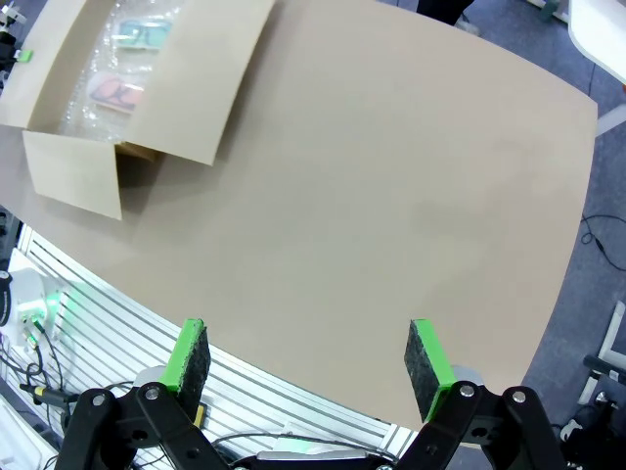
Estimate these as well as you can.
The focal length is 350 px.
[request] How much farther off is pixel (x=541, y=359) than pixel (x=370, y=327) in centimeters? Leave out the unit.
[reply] 73.9
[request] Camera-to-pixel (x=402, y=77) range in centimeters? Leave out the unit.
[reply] 47.5
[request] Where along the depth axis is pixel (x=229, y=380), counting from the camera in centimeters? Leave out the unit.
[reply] 63.9
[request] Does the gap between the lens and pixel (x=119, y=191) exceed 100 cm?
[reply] no
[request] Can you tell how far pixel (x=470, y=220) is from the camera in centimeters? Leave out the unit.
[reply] 45.3
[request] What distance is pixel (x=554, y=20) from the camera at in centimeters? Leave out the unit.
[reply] 127.7
